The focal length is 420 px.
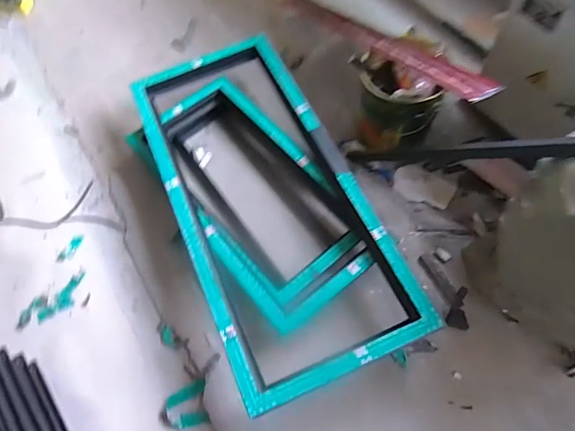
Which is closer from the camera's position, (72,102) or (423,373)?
(423,373)

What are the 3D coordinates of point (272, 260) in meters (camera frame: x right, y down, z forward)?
(-0.056, 0.160, 1.468)

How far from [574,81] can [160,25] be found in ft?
6.011

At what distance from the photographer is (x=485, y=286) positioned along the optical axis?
1.398 metres

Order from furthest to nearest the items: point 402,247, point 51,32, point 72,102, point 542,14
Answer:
1. point 51,32
2. point 72,102
3. point 402,247
4. point 542,14

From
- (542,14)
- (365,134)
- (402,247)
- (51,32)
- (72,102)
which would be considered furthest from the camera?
(51,32)

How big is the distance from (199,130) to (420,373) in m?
1.258

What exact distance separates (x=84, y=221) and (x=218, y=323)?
0.806m

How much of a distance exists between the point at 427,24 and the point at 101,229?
72.37 inches

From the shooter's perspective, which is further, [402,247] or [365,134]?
[365,134]

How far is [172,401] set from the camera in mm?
1283

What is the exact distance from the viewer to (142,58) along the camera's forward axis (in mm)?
2022

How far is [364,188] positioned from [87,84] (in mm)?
1395

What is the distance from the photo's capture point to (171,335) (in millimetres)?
1385

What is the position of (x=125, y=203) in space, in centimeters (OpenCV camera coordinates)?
(-65.1, -4.6, 165.7)

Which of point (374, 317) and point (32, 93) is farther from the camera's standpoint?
point (32, 93)

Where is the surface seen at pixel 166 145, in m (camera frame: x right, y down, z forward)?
(-0.445, -0.254, 1.523)

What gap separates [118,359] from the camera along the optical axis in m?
1.336

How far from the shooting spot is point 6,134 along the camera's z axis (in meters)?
1.882

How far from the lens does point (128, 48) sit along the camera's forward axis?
6.761ft

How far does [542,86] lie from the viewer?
1358 mm

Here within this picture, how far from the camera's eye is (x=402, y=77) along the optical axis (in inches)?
57.50

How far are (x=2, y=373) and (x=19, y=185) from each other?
0.904 metres
